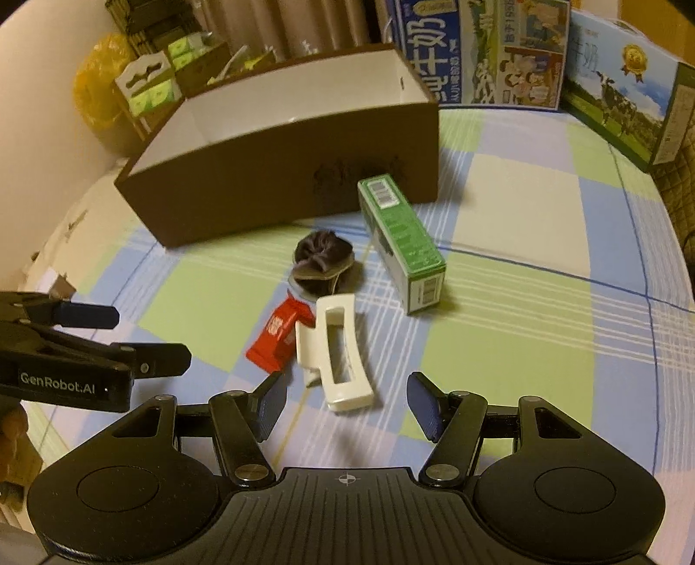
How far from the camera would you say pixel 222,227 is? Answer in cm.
Around 34.7 cm.
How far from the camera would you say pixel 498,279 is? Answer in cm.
Around 26.8 cm.
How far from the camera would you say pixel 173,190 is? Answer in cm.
Around 29.2 cm.
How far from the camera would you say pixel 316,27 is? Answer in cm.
Around 117.6 cm.
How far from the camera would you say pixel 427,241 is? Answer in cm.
Around 23.3 cm.
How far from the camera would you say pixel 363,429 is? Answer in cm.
Around 22.0 cm.
